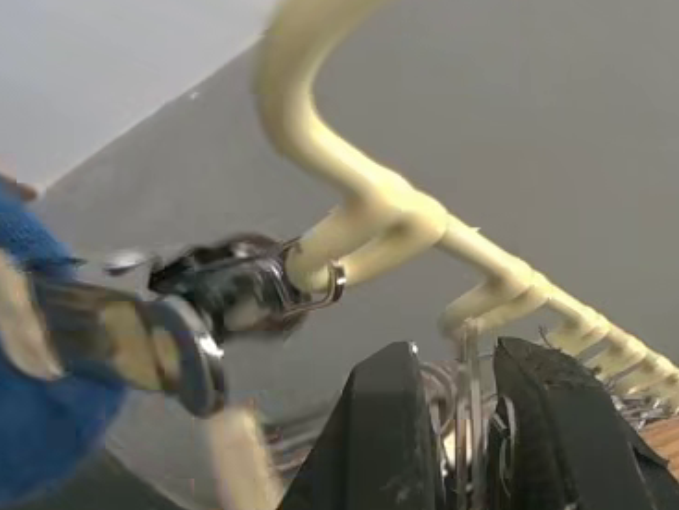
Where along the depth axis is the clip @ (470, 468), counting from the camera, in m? roughly 0.083 metres
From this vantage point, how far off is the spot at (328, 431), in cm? roughly 7.5 centimetres
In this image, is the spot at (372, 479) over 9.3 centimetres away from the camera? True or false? false
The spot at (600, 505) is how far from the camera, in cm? roughly 6.2 centimetres
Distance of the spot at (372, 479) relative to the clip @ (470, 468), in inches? roughly 0.8 inches
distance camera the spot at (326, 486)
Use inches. roughly 2.7 inches
